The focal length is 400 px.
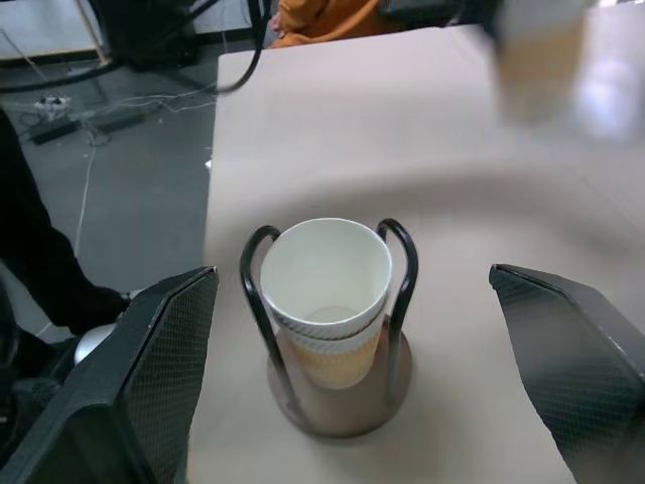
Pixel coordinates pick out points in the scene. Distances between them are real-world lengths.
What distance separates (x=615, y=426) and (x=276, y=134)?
468 millimetres

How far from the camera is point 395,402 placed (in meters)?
0.262

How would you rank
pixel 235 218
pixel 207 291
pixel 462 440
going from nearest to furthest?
pixel 207 291 → pixel 462 440 → pixel 235 218

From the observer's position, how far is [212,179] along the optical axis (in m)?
0.441

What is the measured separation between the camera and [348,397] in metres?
0.266

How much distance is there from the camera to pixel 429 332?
0.966ft

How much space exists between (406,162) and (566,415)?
385mm

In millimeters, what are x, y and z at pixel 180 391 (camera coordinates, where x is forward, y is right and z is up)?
(76, -26, -28)

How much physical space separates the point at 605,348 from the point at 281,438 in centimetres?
23.1

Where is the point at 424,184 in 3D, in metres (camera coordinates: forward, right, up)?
(0.411, 0.110, 0.061)

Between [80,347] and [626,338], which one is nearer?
[626,338]

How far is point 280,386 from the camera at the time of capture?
27.6cm

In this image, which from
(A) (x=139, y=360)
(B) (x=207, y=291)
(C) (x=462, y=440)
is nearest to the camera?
(A) (x=139, y=360)

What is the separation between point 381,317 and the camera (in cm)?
21.6

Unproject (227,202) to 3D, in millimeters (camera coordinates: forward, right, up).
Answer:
(414, -95, 43)

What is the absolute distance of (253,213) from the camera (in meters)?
0.401

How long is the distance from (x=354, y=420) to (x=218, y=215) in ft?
0.785

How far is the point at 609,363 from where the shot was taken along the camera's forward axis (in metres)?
0.063

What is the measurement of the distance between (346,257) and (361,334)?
0.047m

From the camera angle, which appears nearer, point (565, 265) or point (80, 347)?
point (565, 265)

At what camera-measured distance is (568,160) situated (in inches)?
16.45

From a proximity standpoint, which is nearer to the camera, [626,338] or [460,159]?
[626,338]
